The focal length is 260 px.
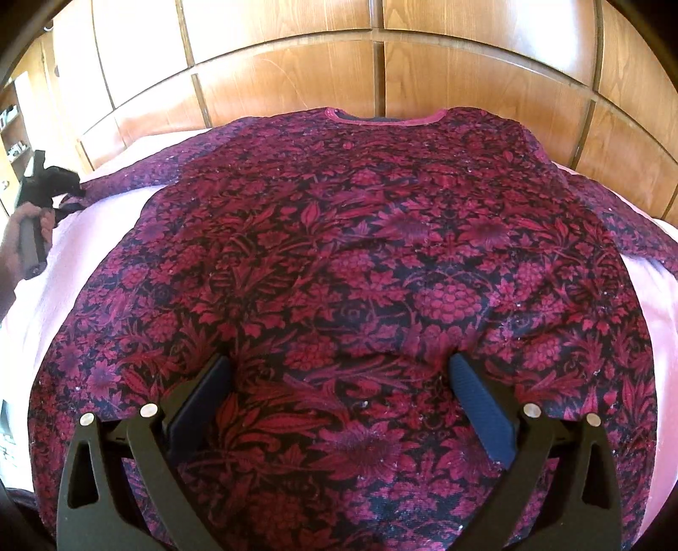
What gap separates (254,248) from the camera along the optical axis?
0.470 feet

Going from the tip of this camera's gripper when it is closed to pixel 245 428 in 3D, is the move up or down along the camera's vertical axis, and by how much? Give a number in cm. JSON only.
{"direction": "down", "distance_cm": 2.1}

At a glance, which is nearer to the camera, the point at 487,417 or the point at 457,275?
the point at 487,417

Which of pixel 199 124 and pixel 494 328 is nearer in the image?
pixel 494 328

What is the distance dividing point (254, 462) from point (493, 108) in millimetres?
515

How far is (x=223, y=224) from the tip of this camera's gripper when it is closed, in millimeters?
113

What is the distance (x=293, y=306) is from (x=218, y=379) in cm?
4.7

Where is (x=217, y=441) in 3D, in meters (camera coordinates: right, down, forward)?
(-0.048, 0.064, 0.084)

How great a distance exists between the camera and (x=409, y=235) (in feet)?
0.430

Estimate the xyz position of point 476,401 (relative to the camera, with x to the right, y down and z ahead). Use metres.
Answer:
(0.050, 0.042, 0.076)

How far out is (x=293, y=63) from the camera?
0.336 metres

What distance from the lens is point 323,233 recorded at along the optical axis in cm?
14.1

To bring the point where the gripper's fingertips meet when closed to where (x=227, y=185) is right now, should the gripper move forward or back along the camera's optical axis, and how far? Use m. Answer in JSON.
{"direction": "forward", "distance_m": 0.071}

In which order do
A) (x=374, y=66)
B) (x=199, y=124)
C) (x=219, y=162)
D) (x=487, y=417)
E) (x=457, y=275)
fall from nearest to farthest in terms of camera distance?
(x=487, y=417)
(x=457, y=275)
(x=219, y=162)
(x=374, y=66)
(x=199, y=124)

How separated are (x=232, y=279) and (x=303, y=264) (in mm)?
39

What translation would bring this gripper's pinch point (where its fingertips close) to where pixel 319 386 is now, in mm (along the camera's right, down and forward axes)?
(-7, 4, -31)

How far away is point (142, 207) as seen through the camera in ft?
0.732

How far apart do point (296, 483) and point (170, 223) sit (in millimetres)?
196

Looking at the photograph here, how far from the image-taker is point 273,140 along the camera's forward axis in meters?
0.252

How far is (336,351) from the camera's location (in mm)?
106

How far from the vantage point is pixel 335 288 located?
0.393 feet

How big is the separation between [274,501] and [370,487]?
3.6 centimetres

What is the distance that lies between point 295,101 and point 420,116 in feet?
0.753

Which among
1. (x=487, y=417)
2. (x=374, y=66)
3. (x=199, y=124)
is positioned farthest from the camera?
(x=199, y=124)

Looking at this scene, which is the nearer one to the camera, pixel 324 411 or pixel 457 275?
pixel 324 411

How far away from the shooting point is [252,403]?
3.74 inches

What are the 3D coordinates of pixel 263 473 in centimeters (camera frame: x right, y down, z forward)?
(-2.7, 7.2, 7.7)
